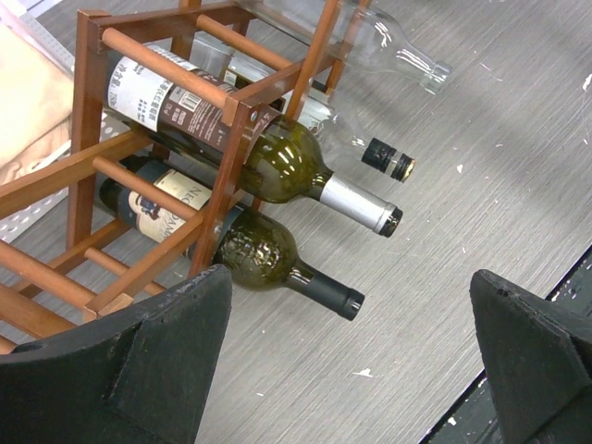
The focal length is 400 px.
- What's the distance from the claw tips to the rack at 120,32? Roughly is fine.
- Approximately 0.25 meters.
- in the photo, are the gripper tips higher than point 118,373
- Yes.
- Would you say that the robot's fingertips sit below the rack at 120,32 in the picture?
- Yes.
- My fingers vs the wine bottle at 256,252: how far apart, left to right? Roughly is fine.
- It comes to 0.09 meters left.
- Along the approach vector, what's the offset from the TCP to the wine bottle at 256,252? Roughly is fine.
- 0.14 meters in the pointing direction.
